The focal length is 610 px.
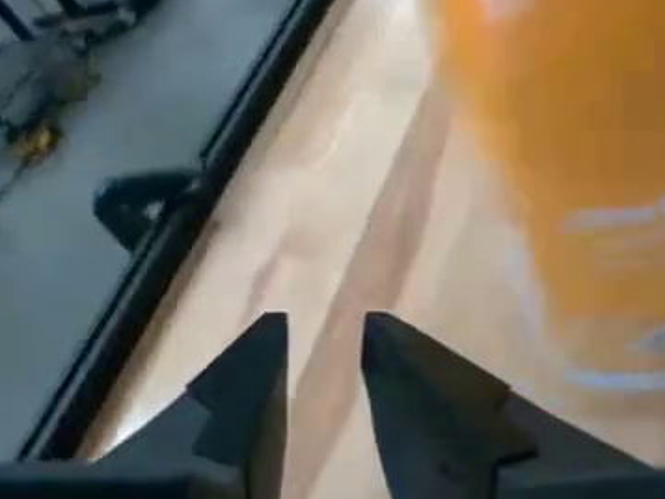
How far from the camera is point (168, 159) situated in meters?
1.85

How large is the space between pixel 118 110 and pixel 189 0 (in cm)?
66.5

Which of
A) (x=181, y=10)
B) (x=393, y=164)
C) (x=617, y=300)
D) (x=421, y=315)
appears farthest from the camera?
(x=181, y=10)

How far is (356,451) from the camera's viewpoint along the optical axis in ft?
0.82

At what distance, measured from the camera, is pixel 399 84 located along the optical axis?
37.8cm

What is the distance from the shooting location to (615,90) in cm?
12.8

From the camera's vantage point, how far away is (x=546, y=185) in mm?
153

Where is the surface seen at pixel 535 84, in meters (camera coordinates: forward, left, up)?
(0.133, -0.043, 0.035)

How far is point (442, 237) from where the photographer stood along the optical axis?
297 mm

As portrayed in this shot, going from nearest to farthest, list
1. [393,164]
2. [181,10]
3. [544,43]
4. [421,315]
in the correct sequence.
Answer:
1. [544,43]
2. [421,315]
3. [393,164]
4. [181,10]

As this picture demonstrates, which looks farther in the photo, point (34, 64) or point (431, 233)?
point (34, 64)

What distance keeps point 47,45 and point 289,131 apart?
8.519 ft

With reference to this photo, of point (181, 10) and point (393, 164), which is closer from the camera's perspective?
point (393, 164)

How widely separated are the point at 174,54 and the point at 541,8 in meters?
2.33

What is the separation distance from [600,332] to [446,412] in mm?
150

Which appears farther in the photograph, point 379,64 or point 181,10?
point 181,10

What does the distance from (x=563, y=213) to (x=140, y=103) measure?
218.1 centimetres

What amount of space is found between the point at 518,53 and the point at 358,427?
0.17 metres

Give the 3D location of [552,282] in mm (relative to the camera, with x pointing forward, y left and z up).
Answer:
(191, -66, -10)

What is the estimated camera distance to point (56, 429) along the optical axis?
0.29m

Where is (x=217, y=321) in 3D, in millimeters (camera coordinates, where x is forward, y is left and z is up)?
(318, 62, -38)

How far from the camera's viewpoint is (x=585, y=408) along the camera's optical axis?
0.747 ft

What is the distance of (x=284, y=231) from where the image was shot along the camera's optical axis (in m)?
0.34
